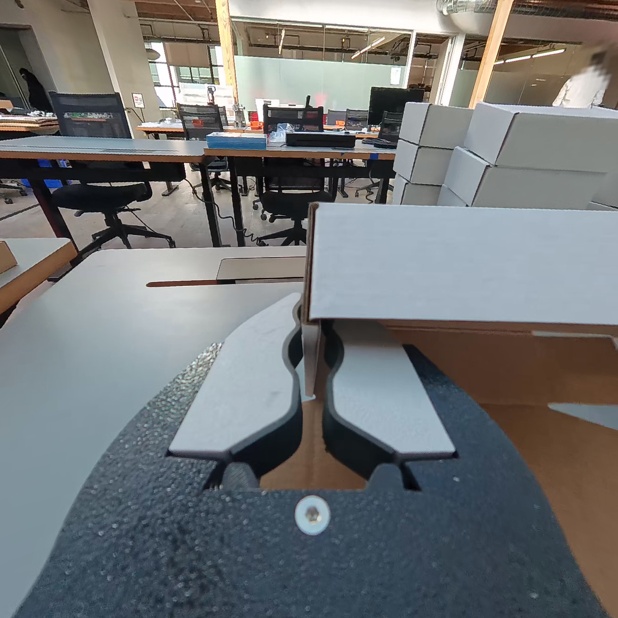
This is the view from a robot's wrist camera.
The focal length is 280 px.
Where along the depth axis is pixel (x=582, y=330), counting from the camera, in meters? 0.16 m
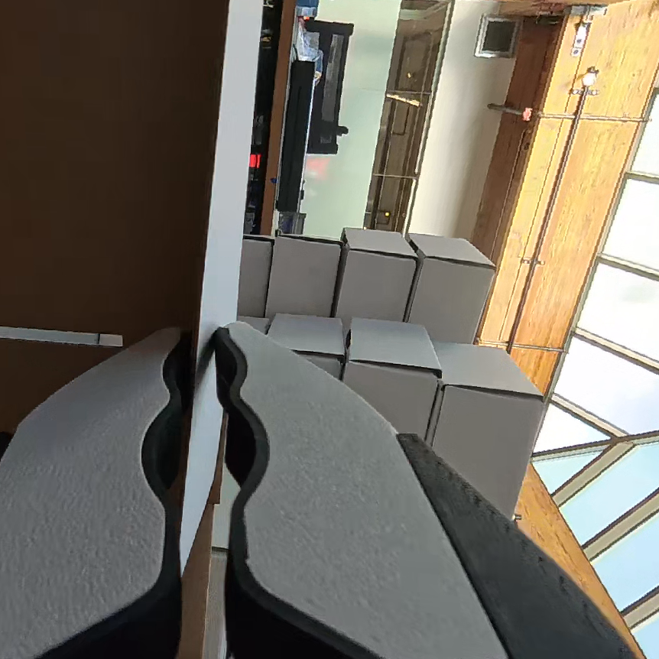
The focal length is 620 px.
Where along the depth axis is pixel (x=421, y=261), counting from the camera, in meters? 0.50 m
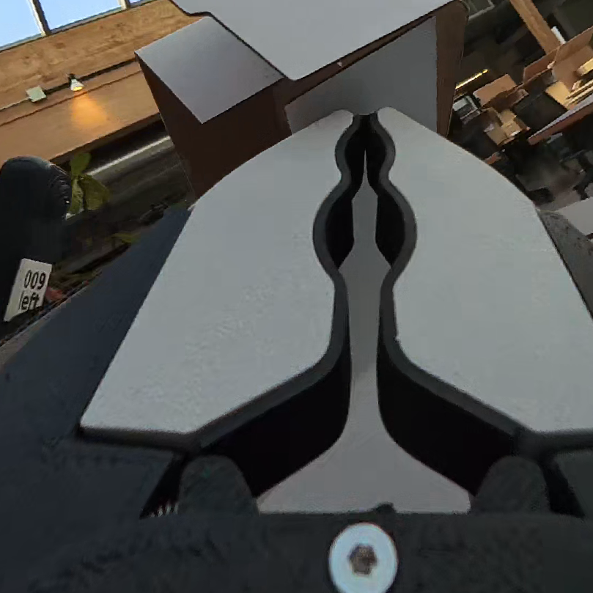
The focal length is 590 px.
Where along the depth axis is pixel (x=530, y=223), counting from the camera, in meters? 0.09 m
